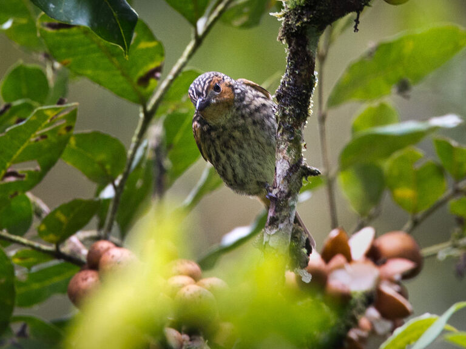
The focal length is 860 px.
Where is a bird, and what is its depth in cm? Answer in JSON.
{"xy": [237, 133], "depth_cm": 58.1}
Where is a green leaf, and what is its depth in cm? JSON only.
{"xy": [107, 58], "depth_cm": 56.4}
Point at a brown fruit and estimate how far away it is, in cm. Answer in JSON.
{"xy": [397, 250], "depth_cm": 58.9}
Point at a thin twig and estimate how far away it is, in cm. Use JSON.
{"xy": [322, 128], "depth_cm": 64.4}
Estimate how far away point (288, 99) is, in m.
0.421
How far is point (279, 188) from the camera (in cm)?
40.9
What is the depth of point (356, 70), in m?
0.663
